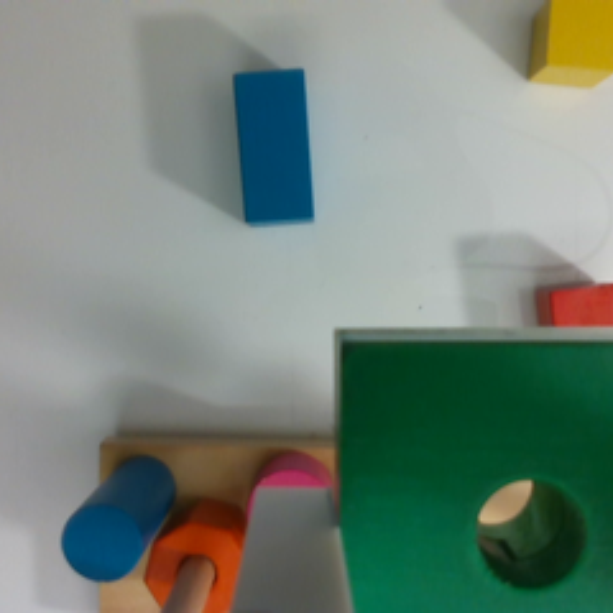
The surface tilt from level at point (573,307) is 2 deg.
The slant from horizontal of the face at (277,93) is 2 deg.
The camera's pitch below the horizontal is 86 deg.
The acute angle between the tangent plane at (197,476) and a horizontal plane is 1 deg.
